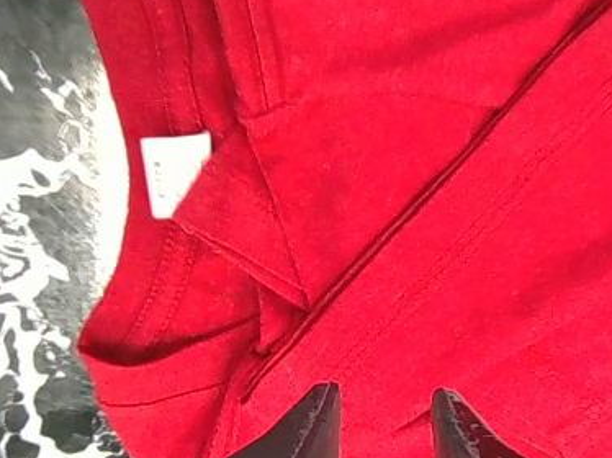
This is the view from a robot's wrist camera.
gripper to the red shirt at (555, 205): go left or go right?
Looks like right.
What lateral correction lines the TCP up with the small white label at (174, 177)?
Estimate: 2.7 inches left.
